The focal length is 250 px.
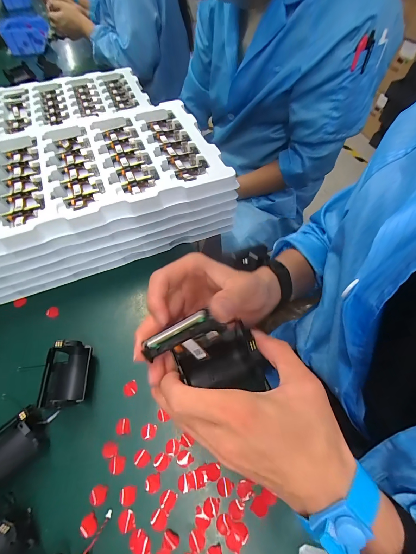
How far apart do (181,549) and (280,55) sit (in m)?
0.71

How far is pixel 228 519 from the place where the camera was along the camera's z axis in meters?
0.25

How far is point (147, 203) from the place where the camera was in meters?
0.34

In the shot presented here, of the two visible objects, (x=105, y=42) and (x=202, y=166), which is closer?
(x=202, y=166)

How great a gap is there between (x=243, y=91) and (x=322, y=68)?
16.7cm

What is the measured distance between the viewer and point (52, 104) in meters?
0.61

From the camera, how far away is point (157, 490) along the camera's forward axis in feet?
0.86

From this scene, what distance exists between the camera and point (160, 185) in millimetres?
351

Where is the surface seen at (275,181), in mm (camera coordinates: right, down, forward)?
(178, -252, 668)

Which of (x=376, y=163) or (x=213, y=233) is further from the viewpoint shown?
(x=213, y=233)

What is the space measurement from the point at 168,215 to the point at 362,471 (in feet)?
1.11

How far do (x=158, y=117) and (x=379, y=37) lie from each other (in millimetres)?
374

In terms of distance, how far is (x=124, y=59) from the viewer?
80.0cm

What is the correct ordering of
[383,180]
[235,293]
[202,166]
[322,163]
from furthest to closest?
[322,163], [202,166], [383,180], [235,293]

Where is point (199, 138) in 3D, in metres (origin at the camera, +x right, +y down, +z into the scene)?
(-0.014, -0.229, 0.420)

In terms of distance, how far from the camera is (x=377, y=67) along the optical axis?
1.413 ft

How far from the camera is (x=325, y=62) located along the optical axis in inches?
16.76

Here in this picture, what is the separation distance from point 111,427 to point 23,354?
0.16 m

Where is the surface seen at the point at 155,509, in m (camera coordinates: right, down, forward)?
(-0.053, 0.233, 0.255)

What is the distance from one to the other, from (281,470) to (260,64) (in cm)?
62.6

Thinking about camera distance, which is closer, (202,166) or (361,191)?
(361,191)

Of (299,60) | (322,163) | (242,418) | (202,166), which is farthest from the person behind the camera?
(322,163)

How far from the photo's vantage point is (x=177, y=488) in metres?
0.26
